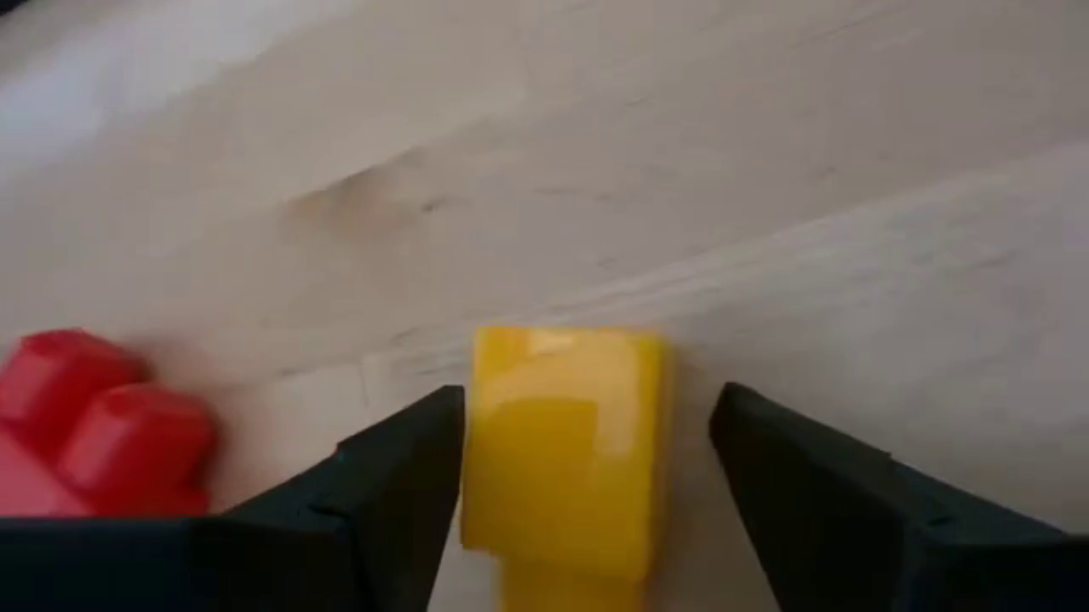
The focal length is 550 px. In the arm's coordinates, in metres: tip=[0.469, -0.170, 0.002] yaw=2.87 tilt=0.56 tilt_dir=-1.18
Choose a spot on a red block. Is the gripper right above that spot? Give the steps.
Red block: pixel (94, 432)
Where the gripper would land: (600, 402)
Error right in the image ~ -0.114 m
Error up in the image ~ -0.009 m
Image right, in the arm's axes = (cos(yaw), sin(yaw)) = (cos(2.87), sin(2.87)) = (-0.963, 0.268)
Image up, in the arm's axes = (-sin(yaw), cos(yaw)) = (-0.268, -0.963)
Move = error right * image right + error up * image up = -0.114 * (-0.963, 0.268) + (-0.009) * (-0.268, -0.963) = (0.112, -0.022) m
Goal = tip + move = (0.469, -0.170) + (0.112, -0.022) = (0.581, -0.192) m
Distance to move = sqrt(0.112**2 + (-0.022)**2) = 0.114 m
Lined up (within 0.02 m)? 0.114 >= 0.02, so no
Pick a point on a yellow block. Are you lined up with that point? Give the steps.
Yellow block: pixel (565, 437)
Where the gripper would land: (600, 402)
Error right in the image ~ -0.002 m
Error up in the image ~ -0.005 m
Image right, in the arm's axes = (cos(yaw), sin(yaw)) = (cos(2.87), sin(2.87)) = (-0.963, 0.268)
Image up, in the arm's axes = (-sin(yaw), cos(yaw)) = (-0.268, -0.963)
Move = error right * image right + error up * image up = -0.002 * (-0.963, 0.268) + (-0.005) * (-0.268, -0.963) = (0.003, 0.004) m
Goal = tip + move = (0.469, -0.170) + (0.003, 0.004) = (0.472, -0.166) m
Distance to move = sqrt(0.003**2 + 0.004**2) = 0.005 m
Lined up (within 0.02 m)? 0.005 < 0.02, so yes
